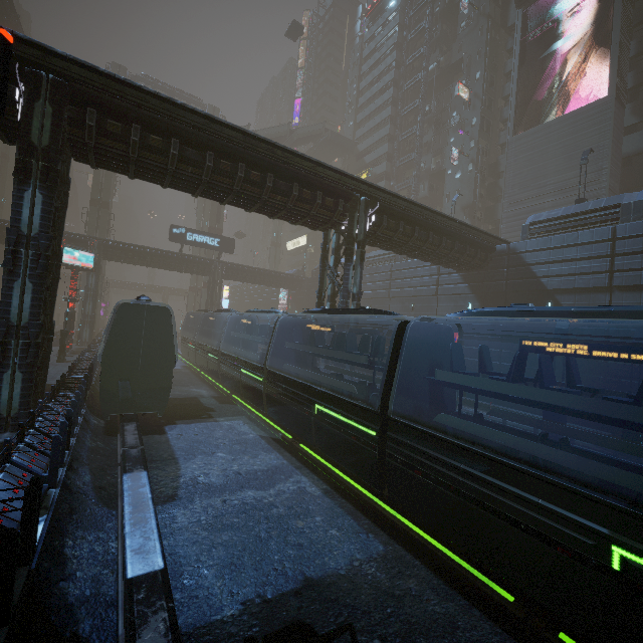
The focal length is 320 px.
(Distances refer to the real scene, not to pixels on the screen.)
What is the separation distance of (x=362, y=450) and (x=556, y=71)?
66383 millimetres

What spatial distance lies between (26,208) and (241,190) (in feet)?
25.1

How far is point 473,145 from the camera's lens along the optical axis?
41.3 meters

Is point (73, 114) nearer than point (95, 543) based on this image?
No

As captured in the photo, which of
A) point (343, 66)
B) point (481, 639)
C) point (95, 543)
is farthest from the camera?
point (343, 66)

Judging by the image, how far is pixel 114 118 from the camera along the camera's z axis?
11.7 m

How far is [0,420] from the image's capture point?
10.4 meters

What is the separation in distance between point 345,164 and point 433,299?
147ft

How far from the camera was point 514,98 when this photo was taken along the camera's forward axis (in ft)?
117

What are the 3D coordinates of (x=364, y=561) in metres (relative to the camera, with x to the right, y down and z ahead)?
(1.02, 5.74, 7.70)

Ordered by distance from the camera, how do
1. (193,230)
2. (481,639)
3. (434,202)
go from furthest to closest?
(434,202) → (193,230) → (481,639)

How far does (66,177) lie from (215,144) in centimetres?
625

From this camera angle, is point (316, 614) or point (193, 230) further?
point (193, 230)

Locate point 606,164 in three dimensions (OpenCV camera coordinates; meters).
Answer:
(25.07, -13.84, 28.30)

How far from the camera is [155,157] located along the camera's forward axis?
12516 mm

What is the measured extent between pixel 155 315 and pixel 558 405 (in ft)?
46.8

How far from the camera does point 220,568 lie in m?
7.07

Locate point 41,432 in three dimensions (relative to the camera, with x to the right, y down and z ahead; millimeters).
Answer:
(-8044, 3191, 9242)

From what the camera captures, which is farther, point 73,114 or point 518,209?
point 518,209

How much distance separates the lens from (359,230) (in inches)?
723

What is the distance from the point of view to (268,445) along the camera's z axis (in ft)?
47.5

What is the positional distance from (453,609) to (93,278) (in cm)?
4216

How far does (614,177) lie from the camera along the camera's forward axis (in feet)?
95.1
